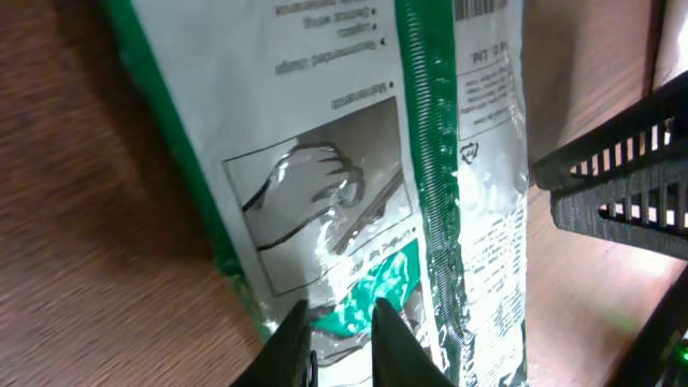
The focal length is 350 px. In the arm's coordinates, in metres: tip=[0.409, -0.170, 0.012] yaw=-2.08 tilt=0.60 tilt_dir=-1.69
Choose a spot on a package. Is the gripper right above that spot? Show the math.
Package: pixel (338, 103)
Spot straight below the gripper: (326, 302)
Error right in the picture ≈ 0.003 m
Error up in the picture ≈ 0.057 m
Picture right, in the arm's axes = (cos(yaw), sin(yaw)) = (cos(-2.08), sin(-2.08)) = (-0.487, -0.873)
Picture up, in the arm's axes = (-sin(yaw), cos(yaw)) = (0.873, -0.487)
Move = error right × picture right + error up × picture up = 0.003 × (-0.487, -0.873) + 0.057 × (0.873, -0.487) = (0.048, -0.030) m
Target = tip + move = (0.409, -0.170) + (0.048, -0.030) = (0.457, -0.200) m
Distance to move = √(0.048² + (-0.030)²) = 0.057 m
Lined up (within 0.02 m)? 0.057 ≥ 0.02, so no
